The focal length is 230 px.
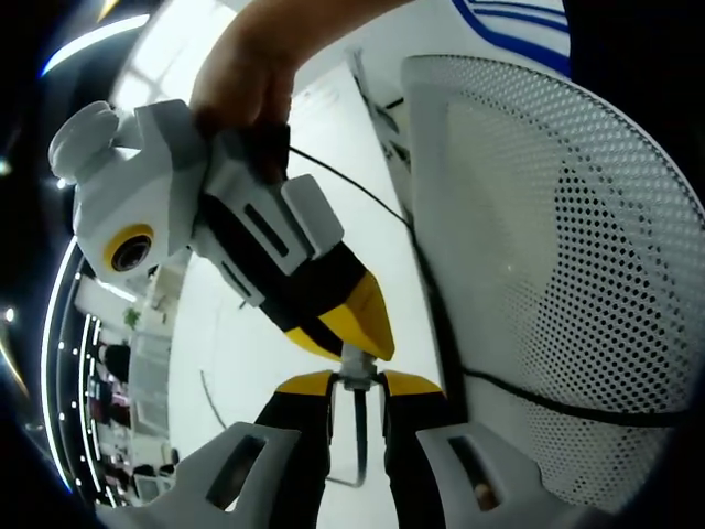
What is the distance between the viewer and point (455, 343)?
0.788 feet

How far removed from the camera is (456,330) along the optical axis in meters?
0.23

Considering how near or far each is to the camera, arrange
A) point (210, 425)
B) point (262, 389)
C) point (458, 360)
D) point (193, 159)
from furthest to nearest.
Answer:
1. point (210, 425)
2. point (262, 389)
3. point (458, 360)
4. point (193, 159)

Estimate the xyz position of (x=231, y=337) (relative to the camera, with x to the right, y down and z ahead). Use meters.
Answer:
(-0.302, 0.173, 0.490)

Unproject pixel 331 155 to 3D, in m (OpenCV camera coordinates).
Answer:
(-0.066, -0.287, 0.558)

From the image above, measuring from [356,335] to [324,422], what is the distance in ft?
0.14

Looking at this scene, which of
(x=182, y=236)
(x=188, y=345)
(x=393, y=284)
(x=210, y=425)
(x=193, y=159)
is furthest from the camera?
(x=188, y=345)

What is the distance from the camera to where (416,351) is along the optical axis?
0.25 m

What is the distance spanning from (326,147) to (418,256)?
1.521 ft

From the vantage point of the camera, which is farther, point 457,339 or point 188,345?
point 188,345

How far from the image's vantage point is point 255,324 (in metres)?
0.45

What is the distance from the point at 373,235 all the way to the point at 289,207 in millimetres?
291

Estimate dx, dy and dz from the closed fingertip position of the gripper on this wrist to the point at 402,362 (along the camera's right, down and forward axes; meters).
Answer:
(0.051, 0.054, 0.140)

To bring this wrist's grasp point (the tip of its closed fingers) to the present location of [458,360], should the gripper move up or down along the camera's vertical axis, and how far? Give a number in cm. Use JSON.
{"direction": "down", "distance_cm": 4.9}

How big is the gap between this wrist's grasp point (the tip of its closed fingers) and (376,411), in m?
0.18

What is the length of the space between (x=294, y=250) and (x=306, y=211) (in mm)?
15

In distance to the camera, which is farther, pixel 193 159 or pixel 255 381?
pixel 255 381

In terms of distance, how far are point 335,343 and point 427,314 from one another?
17.8 cm

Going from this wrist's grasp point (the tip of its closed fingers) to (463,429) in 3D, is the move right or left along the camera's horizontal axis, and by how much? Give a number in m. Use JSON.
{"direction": "right", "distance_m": 0.030}

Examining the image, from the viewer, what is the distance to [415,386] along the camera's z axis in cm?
8.7

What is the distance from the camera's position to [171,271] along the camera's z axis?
98.02 inches

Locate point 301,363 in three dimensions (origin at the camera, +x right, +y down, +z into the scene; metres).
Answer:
(-0.088, 0.153, 0.341)

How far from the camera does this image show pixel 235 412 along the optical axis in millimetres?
385

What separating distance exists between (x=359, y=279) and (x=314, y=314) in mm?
25

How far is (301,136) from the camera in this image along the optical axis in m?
0.78

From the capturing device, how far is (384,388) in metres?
0.09

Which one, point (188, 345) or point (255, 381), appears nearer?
point (255, 381)
